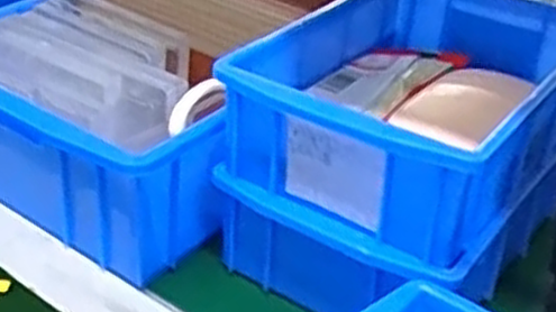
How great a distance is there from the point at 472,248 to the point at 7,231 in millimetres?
252

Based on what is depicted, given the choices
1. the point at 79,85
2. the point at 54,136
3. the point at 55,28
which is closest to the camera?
the point at 54,136

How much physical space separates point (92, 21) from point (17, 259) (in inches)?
6.62

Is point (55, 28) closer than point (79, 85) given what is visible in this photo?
No

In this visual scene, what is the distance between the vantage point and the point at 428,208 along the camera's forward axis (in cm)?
36.9

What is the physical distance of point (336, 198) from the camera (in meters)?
0.40

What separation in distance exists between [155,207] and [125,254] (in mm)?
35

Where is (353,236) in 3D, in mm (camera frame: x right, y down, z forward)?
(33, 36, 398)

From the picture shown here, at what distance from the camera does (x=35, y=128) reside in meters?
0.42

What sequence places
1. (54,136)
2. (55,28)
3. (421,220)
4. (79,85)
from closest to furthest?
(421,220), (54,136), (79,85), (55,28)

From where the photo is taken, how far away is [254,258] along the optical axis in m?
0.46

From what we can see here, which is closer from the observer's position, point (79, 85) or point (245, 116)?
point (245, 116)

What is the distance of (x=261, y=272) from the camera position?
0.46 m

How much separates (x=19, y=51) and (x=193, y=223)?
15.6 cm

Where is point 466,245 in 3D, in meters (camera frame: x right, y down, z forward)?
(0.082, 0.039, 0.392)

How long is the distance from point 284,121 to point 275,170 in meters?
0.03

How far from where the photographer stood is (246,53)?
41.7cm

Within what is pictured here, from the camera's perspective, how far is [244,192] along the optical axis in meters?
0.43

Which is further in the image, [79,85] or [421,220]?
[79,85]

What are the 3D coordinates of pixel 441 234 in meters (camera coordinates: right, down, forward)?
(0.068, 0.033, 0.376)

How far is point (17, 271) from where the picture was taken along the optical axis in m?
0.45

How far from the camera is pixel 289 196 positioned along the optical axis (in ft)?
1.37
